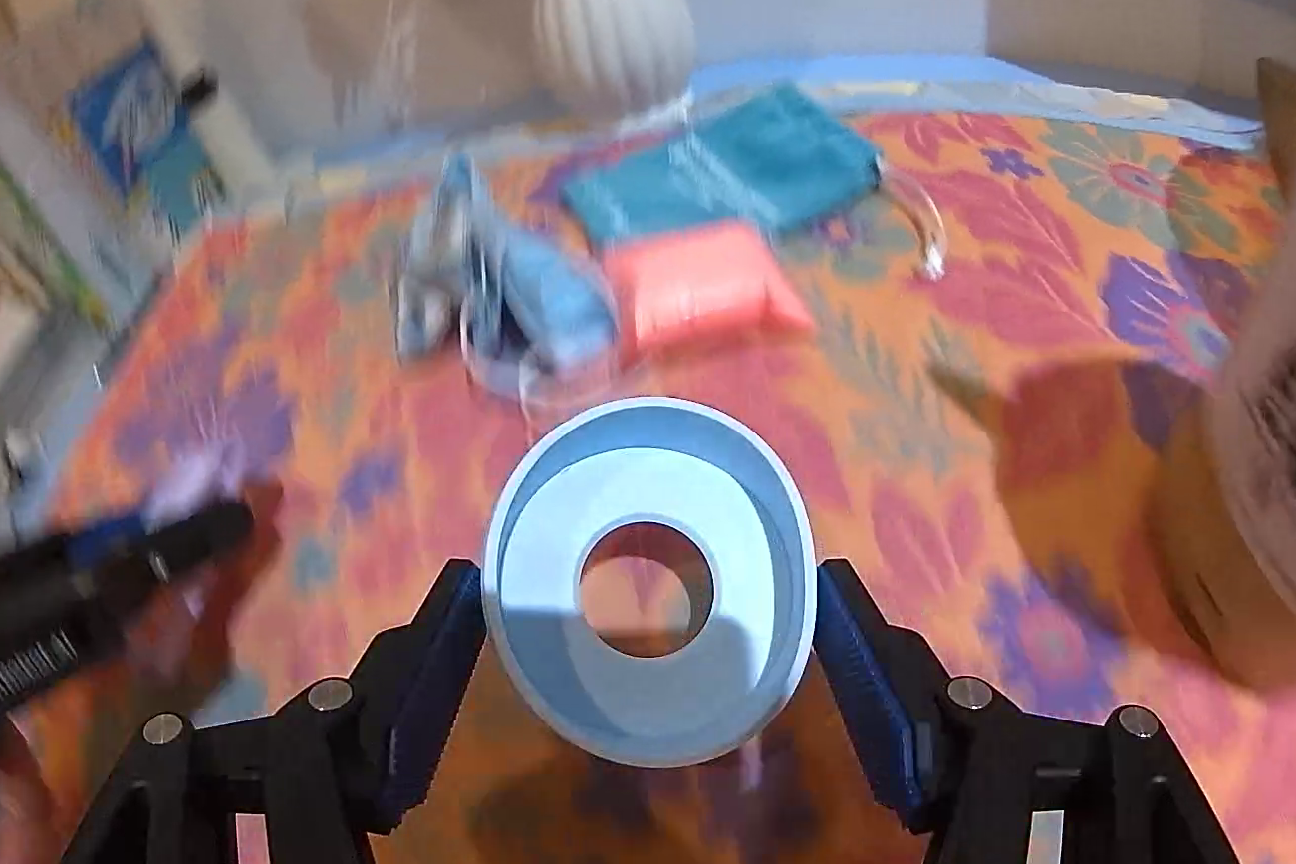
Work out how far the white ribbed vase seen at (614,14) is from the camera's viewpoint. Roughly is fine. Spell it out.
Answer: eleven inches
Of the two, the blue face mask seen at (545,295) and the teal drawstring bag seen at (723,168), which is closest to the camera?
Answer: the blue face mask
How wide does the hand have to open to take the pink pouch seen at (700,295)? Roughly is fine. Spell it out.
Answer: two inches
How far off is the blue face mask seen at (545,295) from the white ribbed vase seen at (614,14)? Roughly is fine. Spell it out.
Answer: seven inches
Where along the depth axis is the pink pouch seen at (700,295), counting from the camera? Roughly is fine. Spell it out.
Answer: seven inches
